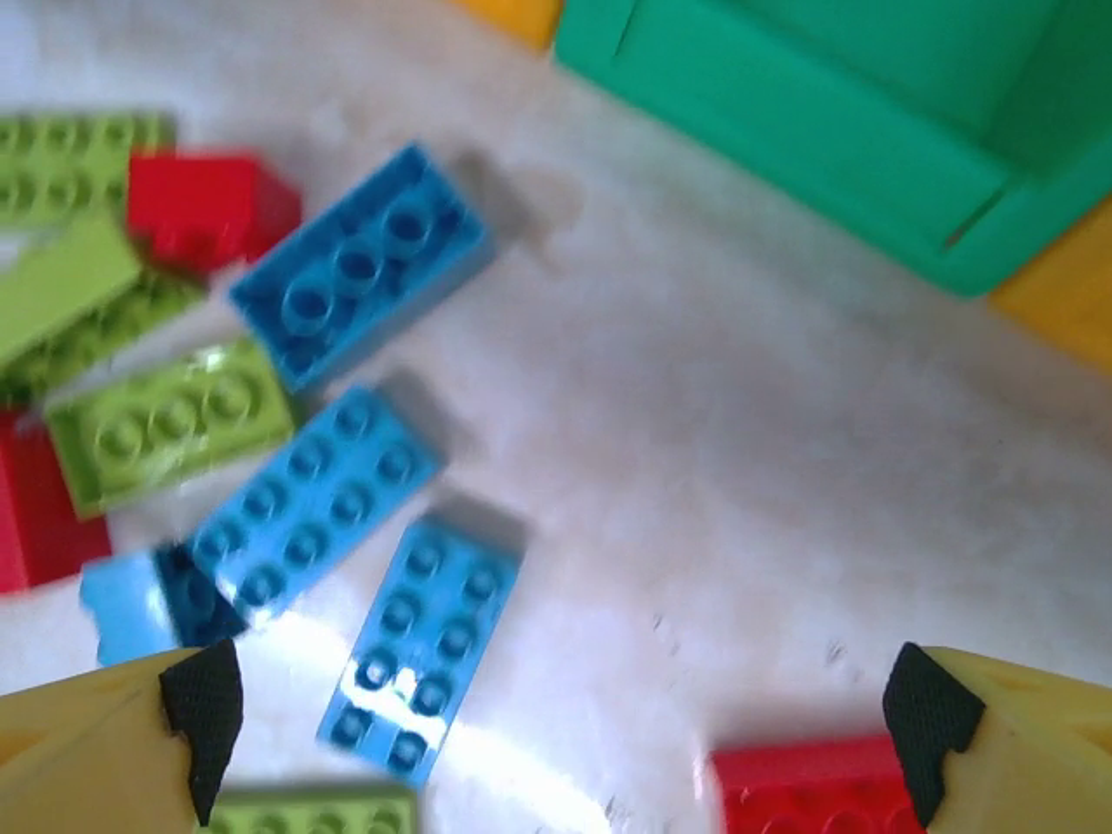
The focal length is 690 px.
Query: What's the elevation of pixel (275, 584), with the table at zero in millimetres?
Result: About 19 mm
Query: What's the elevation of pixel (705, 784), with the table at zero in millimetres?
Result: About 0 mm
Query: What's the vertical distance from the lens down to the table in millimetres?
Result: About 195 mm
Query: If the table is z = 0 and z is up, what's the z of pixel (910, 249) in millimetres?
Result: About 32 mm
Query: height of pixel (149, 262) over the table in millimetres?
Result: About 27 mm
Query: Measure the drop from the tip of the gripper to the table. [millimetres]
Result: About 102 mm
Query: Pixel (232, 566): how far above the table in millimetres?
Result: About 19 mm
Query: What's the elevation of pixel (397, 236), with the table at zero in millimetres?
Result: About 20 mm
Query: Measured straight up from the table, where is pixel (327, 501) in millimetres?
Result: About 23 mm
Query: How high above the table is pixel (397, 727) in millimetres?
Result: About 19 mm
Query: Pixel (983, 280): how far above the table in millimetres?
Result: About 35 mm
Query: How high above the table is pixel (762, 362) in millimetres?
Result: About 0 mm
